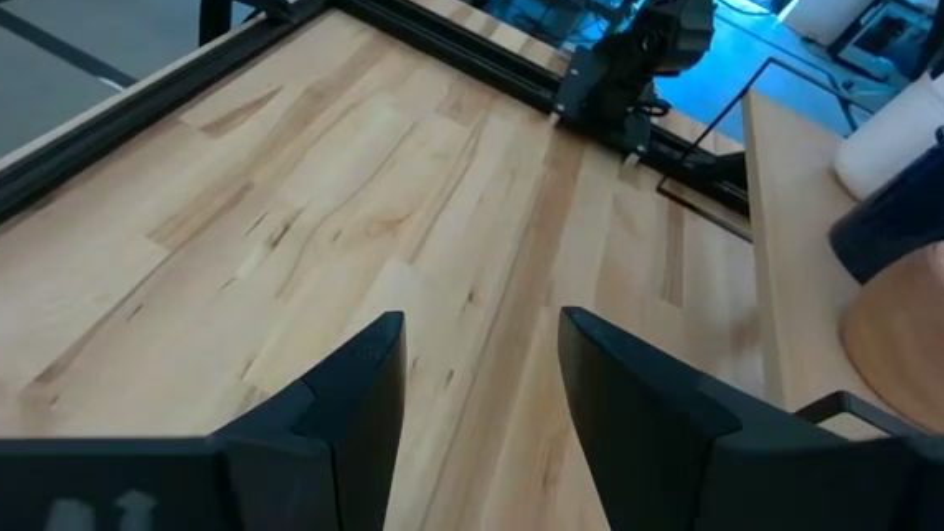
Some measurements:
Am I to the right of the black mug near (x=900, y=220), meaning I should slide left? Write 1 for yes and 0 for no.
0
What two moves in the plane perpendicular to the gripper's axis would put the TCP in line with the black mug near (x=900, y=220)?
right by 0.298 m, down by 0.051 m
